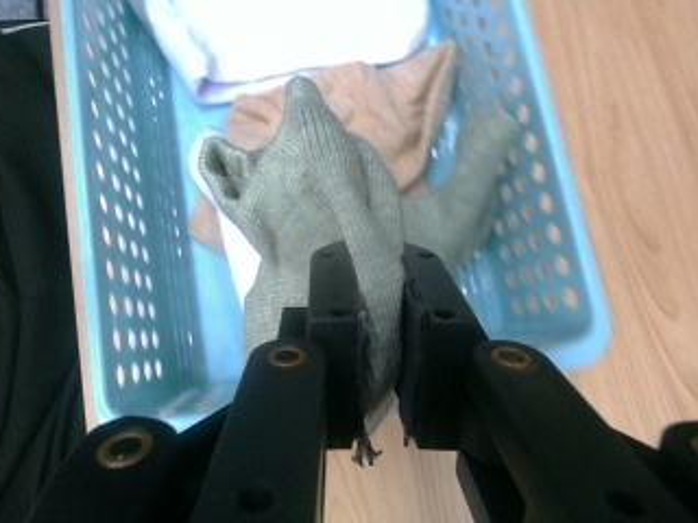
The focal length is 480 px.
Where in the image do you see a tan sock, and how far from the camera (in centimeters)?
(398, 88), 28.8 centimeters

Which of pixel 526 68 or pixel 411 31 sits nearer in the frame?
pixel 526 68

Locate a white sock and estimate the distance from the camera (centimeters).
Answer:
(278, 33), 28.2 centimeters

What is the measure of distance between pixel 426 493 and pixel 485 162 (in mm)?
180

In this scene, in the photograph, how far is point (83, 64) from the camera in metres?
0.205

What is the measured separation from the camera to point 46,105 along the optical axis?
0.296 m

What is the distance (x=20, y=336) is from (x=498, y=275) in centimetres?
28.2

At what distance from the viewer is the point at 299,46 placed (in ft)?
0.928

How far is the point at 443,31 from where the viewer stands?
0.298 metres

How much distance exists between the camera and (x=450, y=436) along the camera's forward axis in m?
0.083

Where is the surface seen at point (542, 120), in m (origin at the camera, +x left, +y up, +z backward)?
(-0.087, 0.064, -0.219)

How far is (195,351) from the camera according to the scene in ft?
0.850

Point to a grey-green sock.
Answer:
(321, 205)

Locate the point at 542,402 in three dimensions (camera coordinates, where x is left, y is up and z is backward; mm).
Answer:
(-25, -19, -64)

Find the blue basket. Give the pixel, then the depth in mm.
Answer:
[114, 271], 202 mm

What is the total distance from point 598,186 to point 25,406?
0.378 metres

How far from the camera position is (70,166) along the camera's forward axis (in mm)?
191

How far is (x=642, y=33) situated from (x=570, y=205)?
20.4 centimetres

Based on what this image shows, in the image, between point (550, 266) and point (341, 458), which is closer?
point (550, 266)

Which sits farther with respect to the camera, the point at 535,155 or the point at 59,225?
the point at 59,225

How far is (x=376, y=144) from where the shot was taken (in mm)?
275
